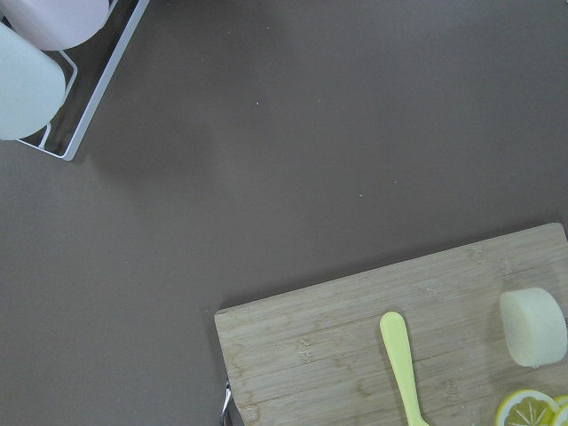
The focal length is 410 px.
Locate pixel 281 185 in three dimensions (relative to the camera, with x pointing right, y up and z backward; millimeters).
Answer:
(-3, 28, -395)

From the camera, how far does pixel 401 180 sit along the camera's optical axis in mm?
396

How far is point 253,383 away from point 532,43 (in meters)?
0.424

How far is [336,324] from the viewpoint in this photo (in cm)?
37.0

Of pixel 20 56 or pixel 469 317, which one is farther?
pixel 469 317

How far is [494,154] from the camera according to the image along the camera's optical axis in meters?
0.398

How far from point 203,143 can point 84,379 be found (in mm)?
245

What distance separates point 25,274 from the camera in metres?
0.387

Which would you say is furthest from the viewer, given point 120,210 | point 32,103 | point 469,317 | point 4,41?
point 120,210

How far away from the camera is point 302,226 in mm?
391

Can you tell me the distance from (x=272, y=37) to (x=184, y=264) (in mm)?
237

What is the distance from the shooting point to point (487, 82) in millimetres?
404

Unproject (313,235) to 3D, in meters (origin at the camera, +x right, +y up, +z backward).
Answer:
(0.028, -0.019, -0.391)

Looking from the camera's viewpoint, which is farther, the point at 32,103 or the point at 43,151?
the point at 43,151

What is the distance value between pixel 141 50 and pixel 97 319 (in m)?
0.263

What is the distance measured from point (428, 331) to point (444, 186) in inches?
5.35

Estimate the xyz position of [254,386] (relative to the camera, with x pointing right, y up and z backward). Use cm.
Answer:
(-2.7, -15.2, -36.6)

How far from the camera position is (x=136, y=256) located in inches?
15.32

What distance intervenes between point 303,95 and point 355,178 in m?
0.096

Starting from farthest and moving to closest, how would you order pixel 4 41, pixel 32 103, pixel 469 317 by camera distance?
pixel 469 317, pixel 32 103, pixel 4 41

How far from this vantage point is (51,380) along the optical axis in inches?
14.91

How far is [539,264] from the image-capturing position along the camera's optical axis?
1.223ft

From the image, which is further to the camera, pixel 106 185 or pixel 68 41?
pixel 106 185
